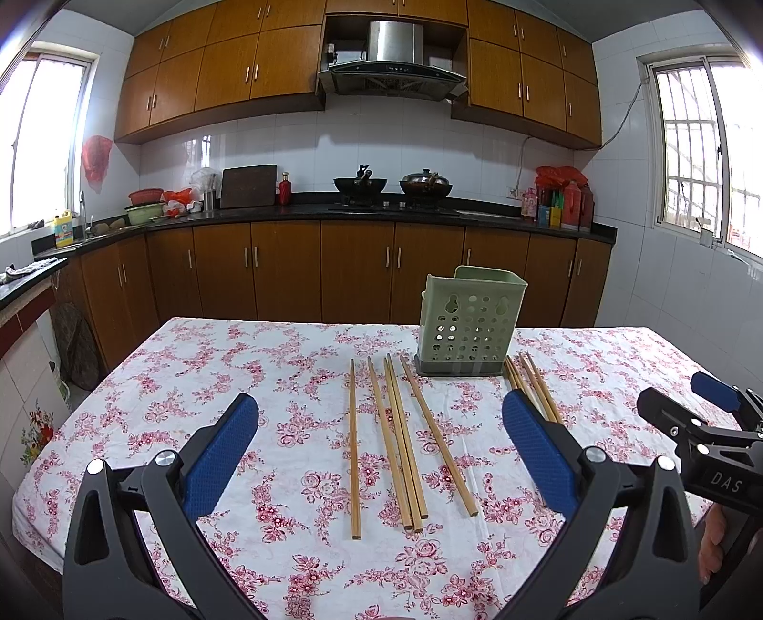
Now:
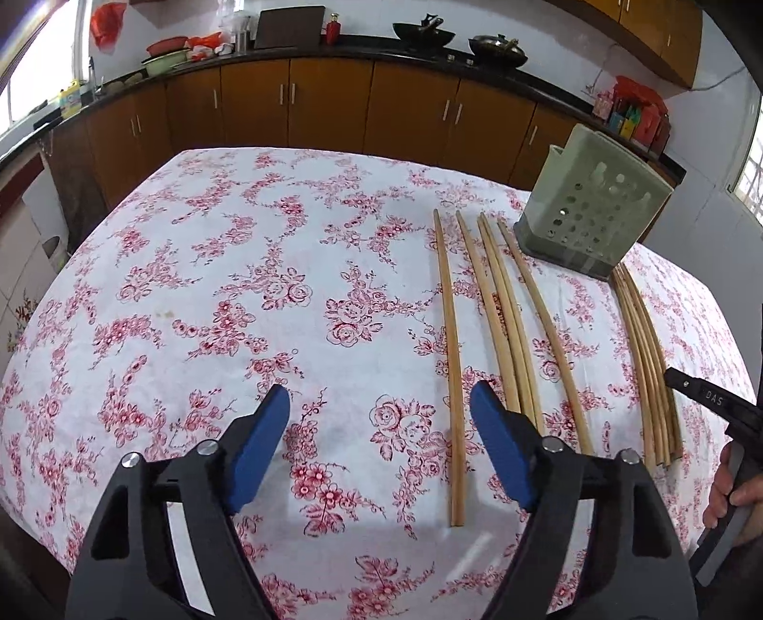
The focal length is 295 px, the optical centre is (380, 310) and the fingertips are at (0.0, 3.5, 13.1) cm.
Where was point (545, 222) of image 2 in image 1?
[426, 350]
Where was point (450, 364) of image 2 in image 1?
[351, 453]
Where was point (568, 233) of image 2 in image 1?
[448, 352]
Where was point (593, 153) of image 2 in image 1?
[443, 291]
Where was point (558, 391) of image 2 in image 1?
[437, 459]
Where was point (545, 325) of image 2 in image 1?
[428, 420]
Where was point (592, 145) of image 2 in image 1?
[439, 286]
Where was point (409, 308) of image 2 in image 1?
[327, 424]
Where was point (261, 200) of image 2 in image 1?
[234, 363]
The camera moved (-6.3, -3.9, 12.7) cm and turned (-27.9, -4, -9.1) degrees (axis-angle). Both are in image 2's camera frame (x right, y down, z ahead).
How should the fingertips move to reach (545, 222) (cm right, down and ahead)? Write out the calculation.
In image 1: (426, 350)
Lens distortion: too large to triangulate
Depth by eye ≈ 24.0 cm
Right of the camera ≈ 15.7 cm
Down from the camera ≈ -8.4 cm
From the fingertips = (right, down, depth) - fingertips = (15.7, -8.4, 24.0) - (0.0, 3.5, 13.1) = (15.7, -11.9, 10.9) cm
Is that point where the fingertips would close? no
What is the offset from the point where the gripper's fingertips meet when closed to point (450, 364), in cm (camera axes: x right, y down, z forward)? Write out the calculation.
In image 1: (351, 453)
Lens distortion: too large to triangulate
Depth by eye ≈ 17.5 cm
Right of the camera ≈ 4.3 cm
Down from the camera ≈ 3.3 cm
From the fingertips = (right, down, depth) - fingertips = (4.3, 3.3, 17.5) - (0.0, 3.5, 13.1) = (4.3, -0.2, 4.4) cm
Is that point where the fingertips would close? no
